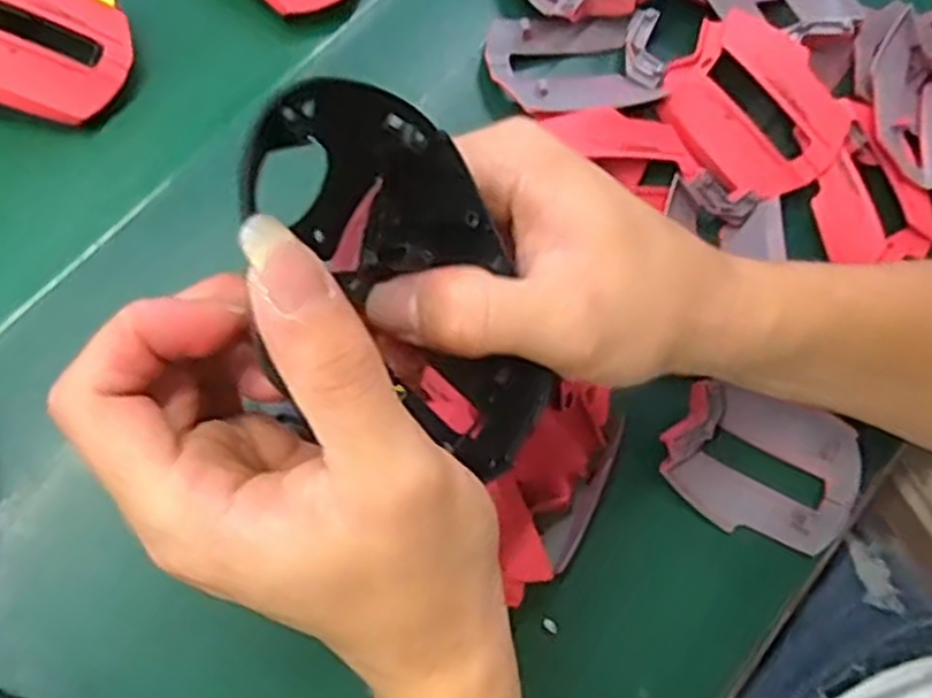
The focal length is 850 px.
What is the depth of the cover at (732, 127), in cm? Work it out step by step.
Edges: (699, 31), (833, 164)
Physical size ≈ 8.3 cm
Size in pixels = √((833 - 699)² + (164 - 31)²) = 189 px
Distance = focal length × physical size / size in pixels = 850 × 8.3 / 189 = 37.3 cm
